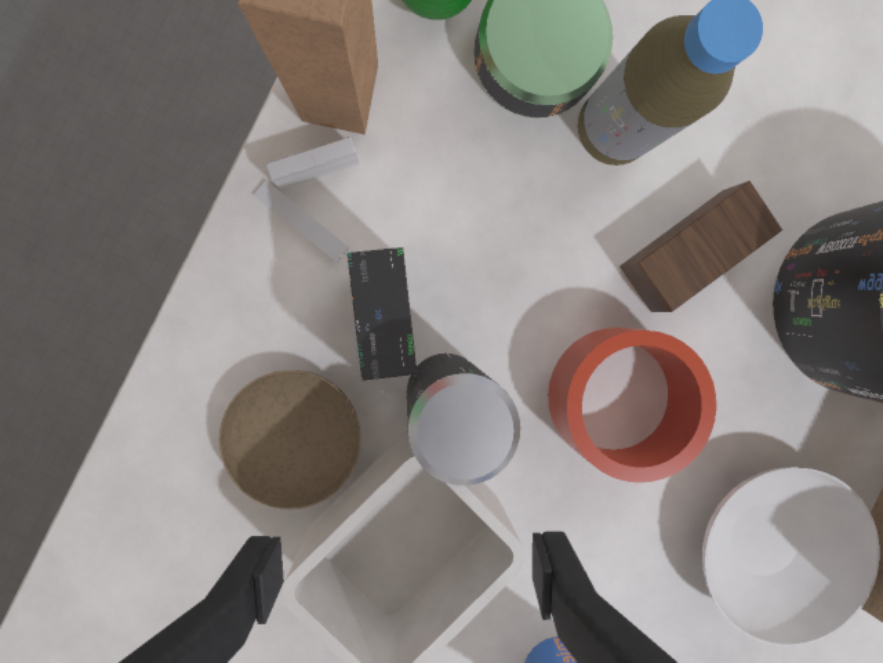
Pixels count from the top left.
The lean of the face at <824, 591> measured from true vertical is 49 deg.
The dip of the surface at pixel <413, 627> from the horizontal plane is 90 deg.
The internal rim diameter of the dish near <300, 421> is 3.5 inches.
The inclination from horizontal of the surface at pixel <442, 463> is 1 deg.
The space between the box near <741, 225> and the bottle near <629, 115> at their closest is 2.1 inches.
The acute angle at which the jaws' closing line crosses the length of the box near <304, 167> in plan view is 18 deg.
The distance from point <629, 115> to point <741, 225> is 4.5 inches.
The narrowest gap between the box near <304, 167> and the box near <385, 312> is 2.5 inches.
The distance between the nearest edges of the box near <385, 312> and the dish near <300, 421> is 0.9 inches.
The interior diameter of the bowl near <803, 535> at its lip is 4.6 inches.
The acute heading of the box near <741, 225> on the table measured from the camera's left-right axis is 36 deg.
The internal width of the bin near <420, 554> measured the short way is 3.0 inches.
